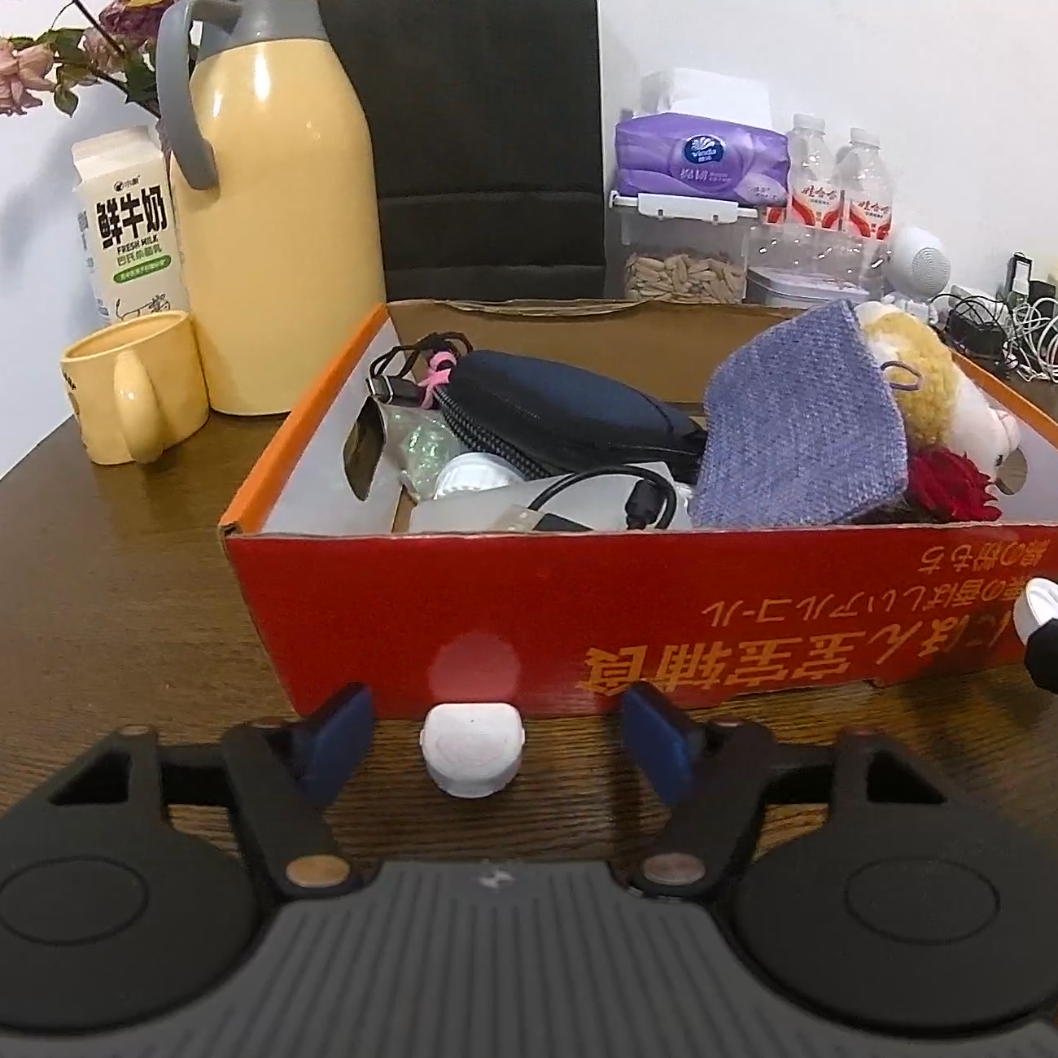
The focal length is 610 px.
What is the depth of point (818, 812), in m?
0.137
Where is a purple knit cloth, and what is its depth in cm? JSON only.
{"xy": [804, 432], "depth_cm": 17.8}
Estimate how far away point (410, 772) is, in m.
0.163
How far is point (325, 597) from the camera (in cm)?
14.4
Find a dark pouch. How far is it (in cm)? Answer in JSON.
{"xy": [568, 408], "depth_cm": 18.4}
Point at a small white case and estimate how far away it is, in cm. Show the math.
Location: (474, 745)
Edge pixels: (421, 751), (523, 751)
Apparent span = 523 - 421 = 102 px
Physical span: about 2.7 cm
Distance from the camera = focal length * physical span / apparent span = 610 * 2.7 / 102 = 16.1 cm
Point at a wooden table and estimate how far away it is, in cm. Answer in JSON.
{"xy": [55, 611], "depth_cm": 22.2}
